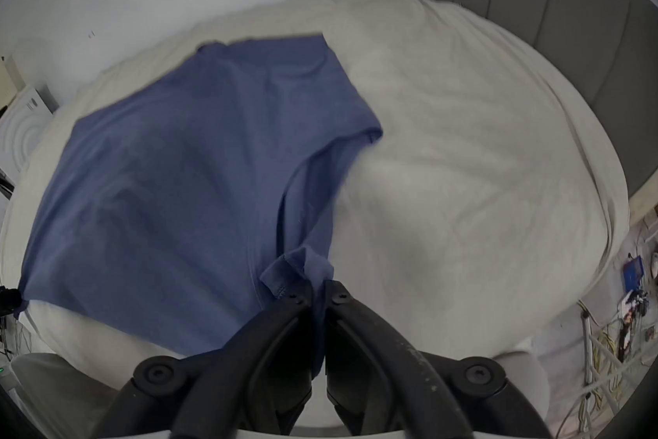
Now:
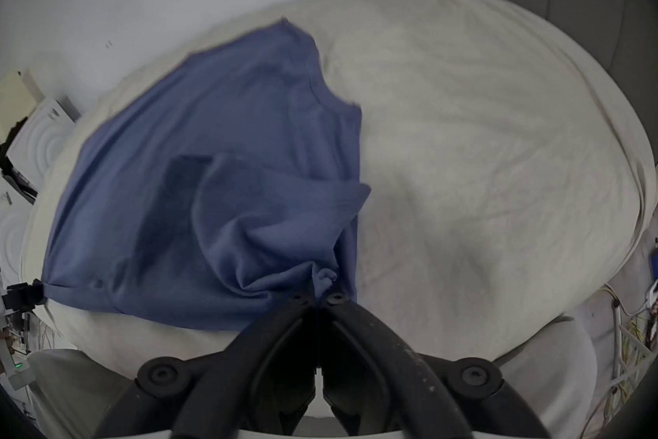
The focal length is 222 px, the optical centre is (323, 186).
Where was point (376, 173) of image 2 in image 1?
[346, 214]
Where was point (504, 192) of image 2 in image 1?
[468, 236]
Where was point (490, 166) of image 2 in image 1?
[457, 210]
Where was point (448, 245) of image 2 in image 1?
[409, 286]
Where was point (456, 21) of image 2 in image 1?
[442, 44]
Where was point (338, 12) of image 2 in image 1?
[323, 24]
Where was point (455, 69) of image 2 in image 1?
[435, 101]
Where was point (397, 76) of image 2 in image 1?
[376, 106]
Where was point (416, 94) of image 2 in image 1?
[393, 129]
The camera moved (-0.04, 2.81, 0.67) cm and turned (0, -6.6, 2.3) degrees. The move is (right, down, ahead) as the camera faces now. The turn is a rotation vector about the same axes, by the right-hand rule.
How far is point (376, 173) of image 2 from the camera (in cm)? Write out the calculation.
Match in image 1: (346, 214)
Lens distortion: small
With the camera's turn undone = (346, 214) rotated by (0, 6.6, -2.3) degrees = (373, 213)
Disparity in y = 213 - 173 = 40 px
Pixels from centre = 213 - 186 = 27 px
Depth = (focal length * move down - pixels from centre * move ahead) / disparity = (222 * 2.81 - 27 * 0.67) / 40 = (623.82 - 18.09) / 40 = 605.73 / 40 = 15.1 cm
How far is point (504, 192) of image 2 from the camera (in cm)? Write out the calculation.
Match in image 1: (468, 236)
Lens distortion: too large to triangulate
Estimated depth ≈ 11.9 cm
